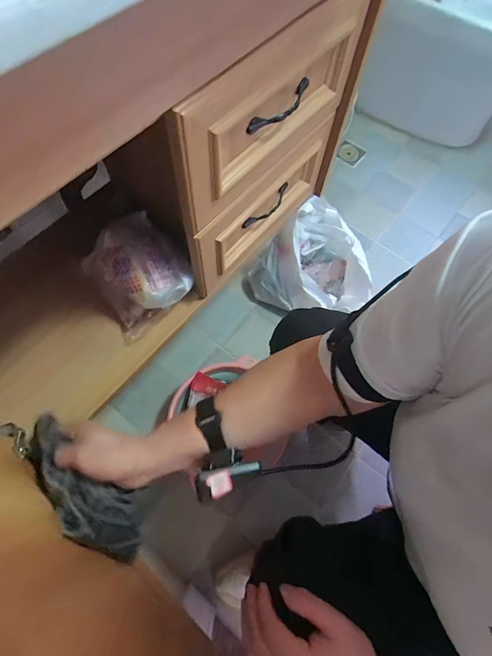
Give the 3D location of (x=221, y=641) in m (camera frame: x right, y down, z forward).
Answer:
(-0.049, 0.629, 0.710)

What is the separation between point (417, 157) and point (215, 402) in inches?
50.30

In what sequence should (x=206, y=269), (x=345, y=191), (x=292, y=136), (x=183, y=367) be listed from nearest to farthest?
(x=292, y=136) → (x=206, y=269) → (x=183, y=367) → (x=345, y=191)

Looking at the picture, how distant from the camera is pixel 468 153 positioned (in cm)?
126.0

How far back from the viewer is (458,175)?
1.254m

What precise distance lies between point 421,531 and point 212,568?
0.614m

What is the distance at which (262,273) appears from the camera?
96.9 cm

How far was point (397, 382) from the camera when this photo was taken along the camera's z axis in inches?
12.09

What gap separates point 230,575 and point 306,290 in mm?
662

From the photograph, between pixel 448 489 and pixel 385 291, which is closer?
pixel 448 489

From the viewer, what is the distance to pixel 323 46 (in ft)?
1.546

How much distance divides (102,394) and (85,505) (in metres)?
0.250

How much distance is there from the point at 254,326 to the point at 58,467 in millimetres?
677

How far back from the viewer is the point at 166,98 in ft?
1.174

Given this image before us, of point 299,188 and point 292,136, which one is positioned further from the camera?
point 299,188

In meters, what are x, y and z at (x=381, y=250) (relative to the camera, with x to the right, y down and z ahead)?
(0.431, -0.247, 1.127)

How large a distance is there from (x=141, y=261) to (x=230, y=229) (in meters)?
0.150

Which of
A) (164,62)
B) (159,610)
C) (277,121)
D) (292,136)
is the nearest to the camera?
(164,62)

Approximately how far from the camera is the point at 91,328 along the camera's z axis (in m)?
0.645

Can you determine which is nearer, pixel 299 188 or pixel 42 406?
pixel 42 406

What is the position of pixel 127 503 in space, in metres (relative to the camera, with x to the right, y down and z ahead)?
(-0.141, 0.209, 0.420)

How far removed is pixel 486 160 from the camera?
1256 millimetres

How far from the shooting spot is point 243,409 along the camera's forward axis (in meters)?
0.414
